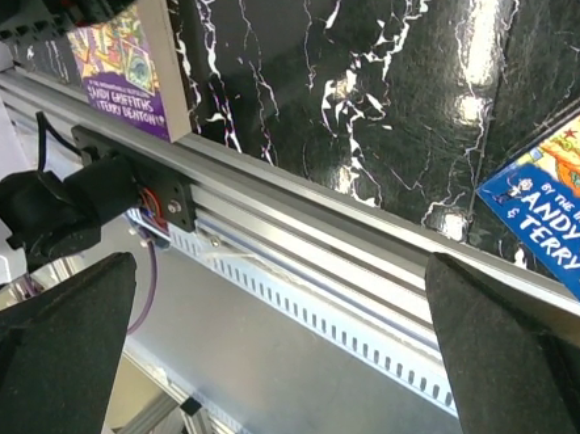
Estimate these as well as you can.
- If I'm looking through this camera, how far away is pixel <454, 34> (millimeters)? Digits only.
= 251
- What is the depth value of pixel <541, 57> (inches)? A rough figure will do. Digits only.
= 9
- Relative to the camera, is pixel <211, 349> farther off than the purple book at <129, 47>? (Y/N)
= Y
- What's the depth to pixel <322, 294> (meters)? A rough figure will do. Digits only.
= 0.45
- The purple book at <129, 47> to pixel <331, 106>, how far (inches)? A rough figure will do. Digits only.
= 7
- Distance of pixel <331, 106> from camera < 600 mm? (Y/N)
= Y
